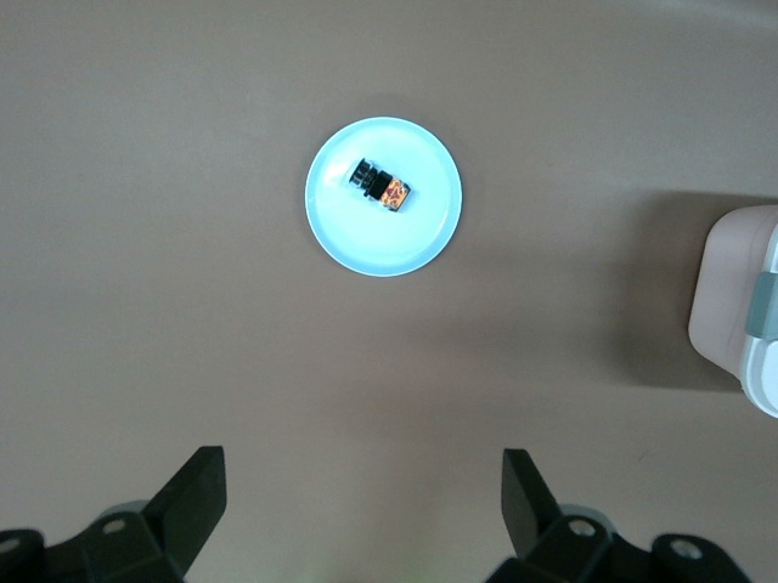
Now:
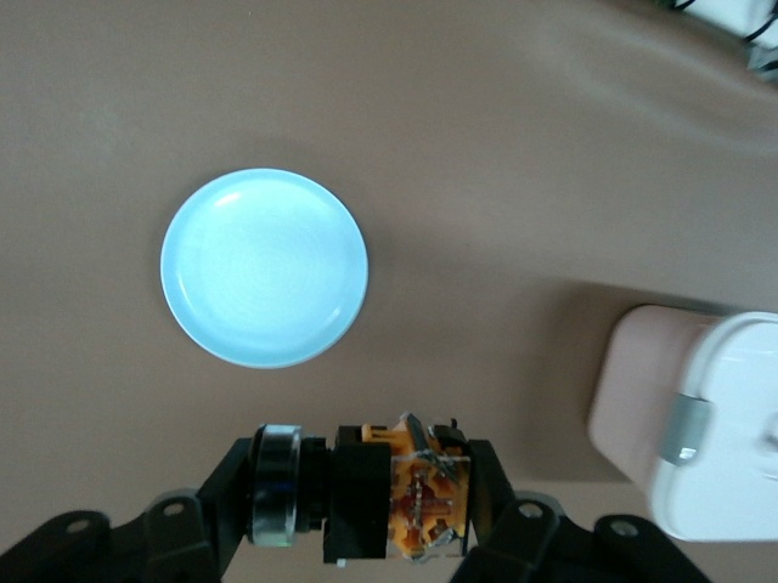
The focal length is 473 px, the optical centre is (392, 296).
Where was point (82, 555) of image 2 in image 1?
on the gripper
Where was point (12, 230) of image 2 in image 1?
[209, 185]
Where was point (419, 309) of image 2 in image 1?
[511, 225]
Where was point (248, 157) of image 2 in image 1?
[362, 111]
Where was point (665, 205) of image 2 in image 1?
[758, 105]
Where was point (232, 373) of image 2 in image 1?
[362, 285]
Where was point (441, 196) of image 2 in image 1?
[523, 124]
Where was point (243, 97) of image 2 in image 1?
[356, 65]
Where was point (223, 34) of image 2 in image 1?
[337, 20]
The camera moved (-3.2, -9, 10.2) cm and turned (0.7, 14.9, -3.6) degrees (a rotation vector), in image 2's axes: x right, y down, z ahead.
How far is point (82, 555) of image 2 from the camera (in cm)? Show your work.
Same point in image 1: it moves with the camera, so can't triangulate
Estimated depth ≈ 9.6 cm
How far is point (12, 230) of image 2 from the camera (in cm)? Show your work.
Same point in image 1: (209, 185)
Lens distortion: small
Without the rotation = (209, 185) rotated by (-0.7, -14.9, 3.6) degrees = (58, 158)
Disparity in y = 158 - 230 = -72 px
Pixels from centre = 158 - 296 = -138 px
Depth = (focal length · move down - pixels from centre · move ahead) / disparity = (473 · (-9) - (-138) · 10.2) / (-72) = (-4257 - (-1407.6)) / (-72) = -2849.4 / (-72) = 39.6 cm
